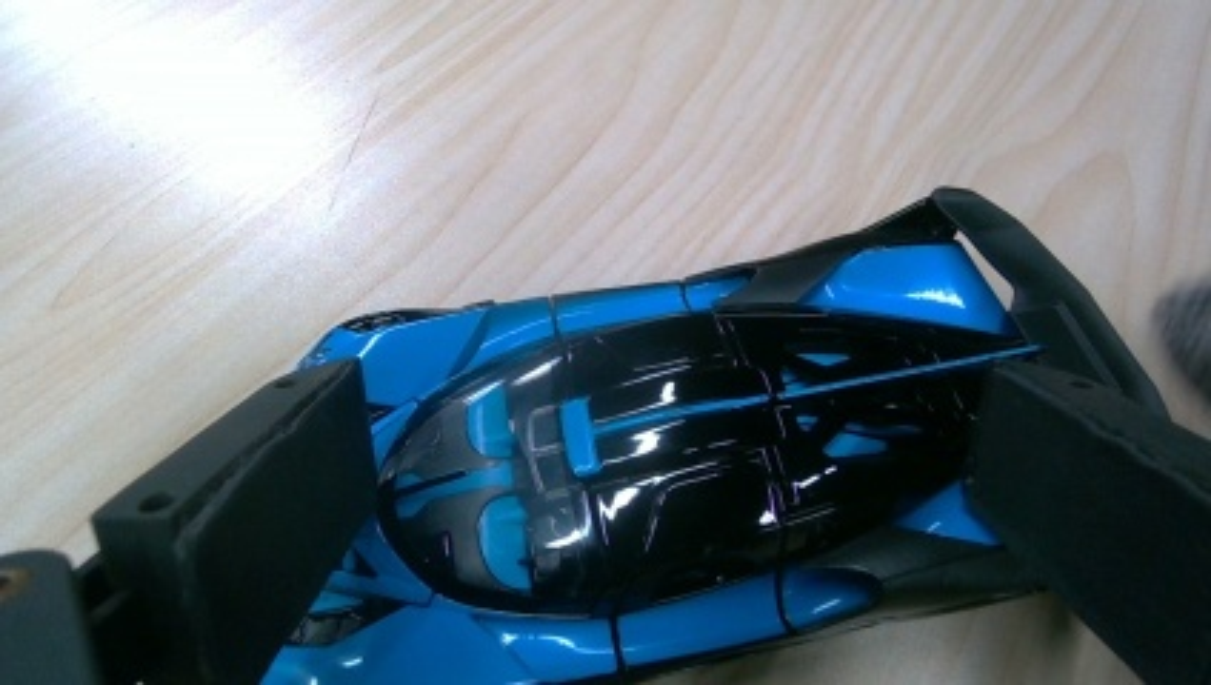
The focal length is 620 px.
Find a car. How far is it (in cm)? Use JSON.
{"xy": [669, 449], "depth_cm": 8.8}
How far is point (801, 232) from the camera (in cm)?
15.3
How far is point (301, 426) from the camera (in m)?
0.072
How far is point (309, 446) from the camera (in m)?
0.073
